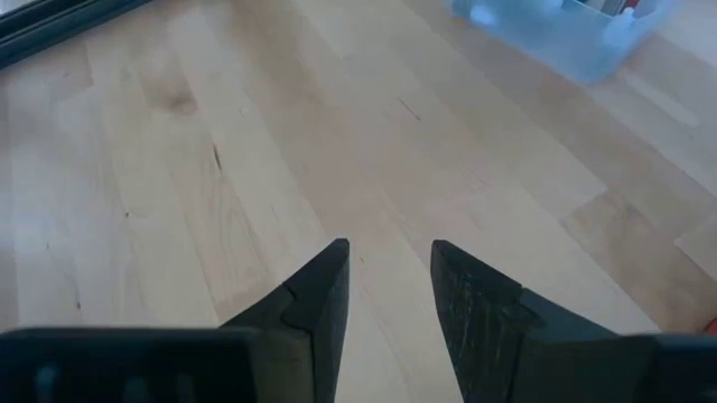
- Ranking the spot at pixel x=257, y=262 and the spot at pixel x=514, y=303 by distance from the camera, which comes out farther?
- The spot at pixel x=257, y=262
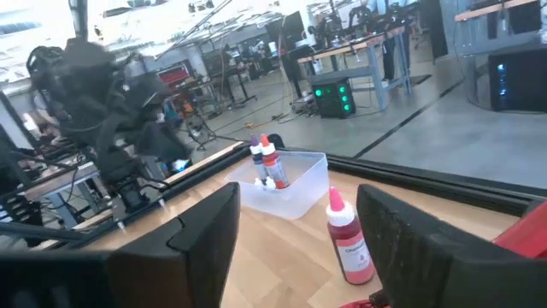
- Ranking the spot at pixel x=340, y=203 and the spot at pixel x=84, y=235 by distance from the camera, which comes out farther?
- The spot at pixel x=84, y=235
